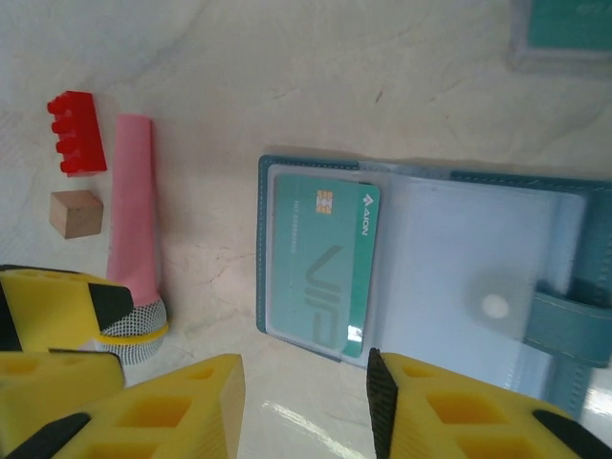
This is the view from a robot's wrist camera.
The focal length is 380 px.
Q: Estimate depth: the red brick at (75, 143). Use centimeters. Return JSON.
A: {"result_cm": 29.5}
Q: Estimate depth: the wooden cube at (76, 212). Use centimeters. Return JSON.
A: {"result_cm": 30.6}
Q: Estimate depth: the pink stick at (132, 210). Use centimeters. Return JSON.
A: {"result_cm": 25.5}
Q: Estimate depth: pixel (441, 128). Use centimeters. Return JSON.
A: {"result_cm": 15.3}
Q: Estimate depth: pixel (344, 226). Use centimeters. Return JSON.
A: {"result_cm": 17.4}
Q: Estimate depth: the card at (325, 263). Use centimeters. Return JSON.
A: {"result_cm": 18.3}
